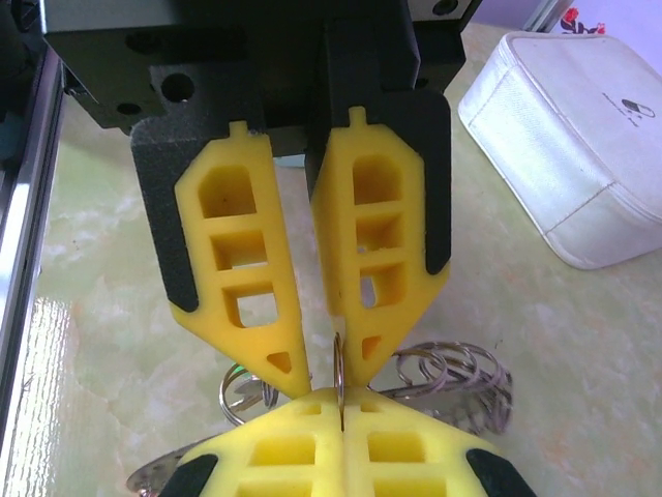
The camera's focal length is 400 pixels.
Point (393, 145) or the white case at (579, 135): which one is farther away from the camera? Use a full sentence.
Checking point (393, 145) against the white case at (579, 135), the farther from the camera turns out to be the white case at (579, 135).
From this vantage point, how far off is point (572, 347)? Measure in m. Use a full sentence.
Seen from the camera, point (572, 347) lies at a depth of 0.353 meters.
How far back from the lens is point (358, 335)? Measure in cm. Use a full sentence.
The camera sees point (358, 335) at a depth of 9.2 centimeters.
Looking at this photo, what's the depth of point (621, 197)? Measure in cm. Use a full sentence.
In camera coordinates, point (621, 197) has a depth of 34.2 centimeters.
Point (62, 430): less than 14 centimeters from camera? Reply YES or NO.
NO
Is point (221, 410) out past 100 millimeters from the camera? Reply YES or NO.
YES
